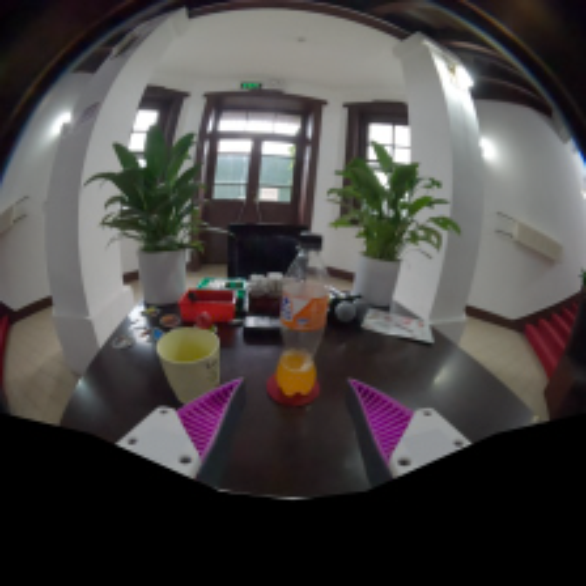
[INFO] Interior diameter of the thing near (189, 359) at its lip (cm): 8
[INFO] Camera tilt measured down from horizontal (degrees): 19
